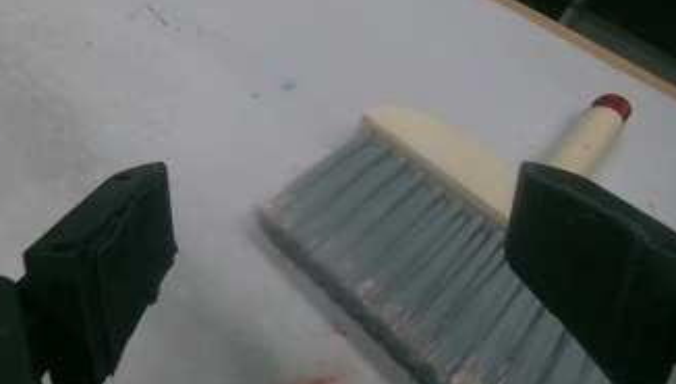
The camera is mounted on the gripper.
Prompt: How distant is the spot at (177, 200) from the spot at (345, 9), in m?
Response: 0.209 m

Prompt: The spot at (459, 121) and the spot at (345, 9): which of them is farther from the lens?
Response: the spot at (345, 9)

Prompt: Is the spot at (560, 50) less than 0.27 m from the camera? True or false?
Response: false

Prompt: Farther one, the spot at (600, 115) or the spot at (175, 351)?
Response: the spot at (600, 115)

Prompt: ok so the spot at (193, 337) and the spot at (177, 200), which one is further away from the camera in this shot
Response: the spot at (177, 200)

